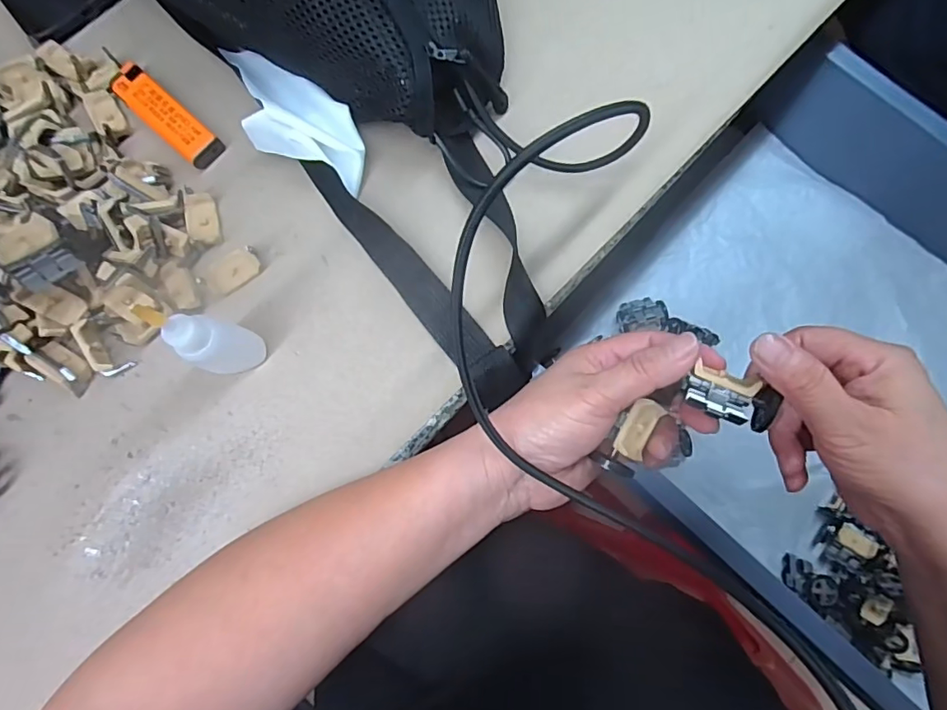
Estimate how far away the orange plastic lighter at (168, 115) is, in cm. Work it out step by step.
Endpoints: (118, 73), (214, 160)
Actual size ≈ 8.1 cm
Size in pixels = √((214 − 118)² + (160 − 73)²) = 130 px
Focal length ≈ 530 px
Distance = focal length × actual size ÷ size in pixels = 530 × 8.1 ÷ 130 = 33.0 cm
